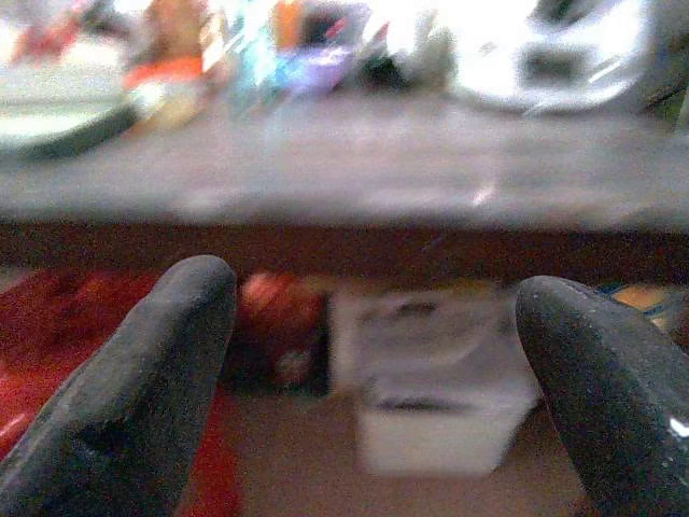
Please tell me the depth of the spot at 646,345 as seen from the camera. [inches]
2.7 in from the camera.
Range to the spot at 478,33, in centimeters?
Its depth is about 69.7 cm.
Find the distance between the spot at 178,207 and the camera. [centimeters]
About 34.8 cm from the camera.
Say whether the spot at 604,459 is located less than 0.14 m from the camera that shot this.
Yes
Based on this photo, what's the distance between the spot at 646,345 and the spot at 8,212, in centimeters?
Straight line: 42.3 cm.
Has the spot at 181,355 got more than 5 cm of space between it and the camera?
Yes
